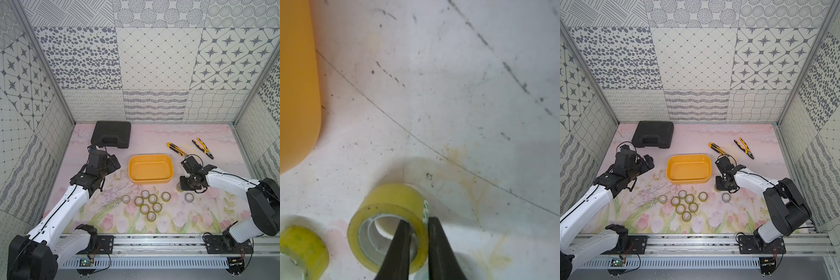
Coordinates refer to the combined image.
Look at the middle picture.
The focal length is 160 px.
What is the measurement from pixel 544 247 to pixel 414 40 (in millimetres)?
142

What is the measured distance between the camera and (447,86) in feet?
0.293

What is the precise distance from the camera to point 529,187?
9.6 cm

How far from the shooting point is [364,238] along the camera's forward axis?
9.6cm

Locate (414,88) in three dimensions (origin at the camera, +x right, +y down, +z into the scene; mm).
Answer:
(-4, -29, 92)

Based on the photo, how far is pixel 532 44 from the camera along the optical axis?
0.080 metres

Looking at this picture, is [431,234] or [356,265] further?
[356,265]

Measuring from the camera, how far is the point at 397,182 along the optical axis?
0.107 metres

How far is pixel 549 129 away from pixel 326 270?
194 millimetres

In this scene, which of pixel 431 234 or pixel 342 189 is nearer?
pixel 431 234

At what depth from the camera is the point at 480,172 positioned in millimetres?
98

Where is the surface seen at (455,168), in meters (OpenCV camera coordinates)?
(0.022, 0.016, 0.099)

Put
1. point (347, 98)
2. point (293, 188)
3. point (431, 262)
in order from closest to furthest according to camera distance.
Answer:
point (431, 262) → point (347, 98) → point (293, 188)

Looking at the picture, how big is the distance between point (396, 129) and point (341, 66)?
0.048 m

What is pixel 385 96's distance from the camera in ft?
0.312

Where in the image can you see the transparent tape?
(389,201)

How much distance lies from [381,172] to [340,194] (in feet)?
0.123

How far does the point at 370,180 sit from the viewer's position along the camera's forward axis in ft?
0.359
